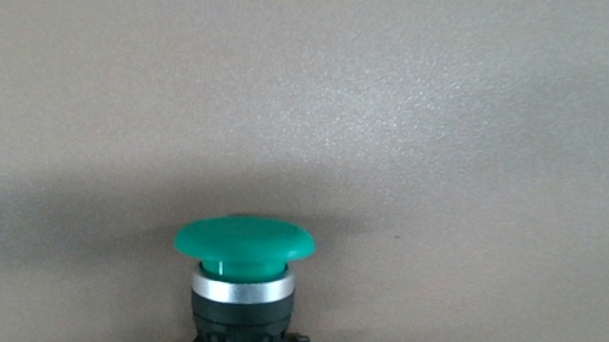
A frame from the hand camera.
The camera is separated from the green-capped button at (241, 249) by 13.0 cm.
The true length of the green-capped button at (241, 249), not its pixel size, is 3.8 cm.
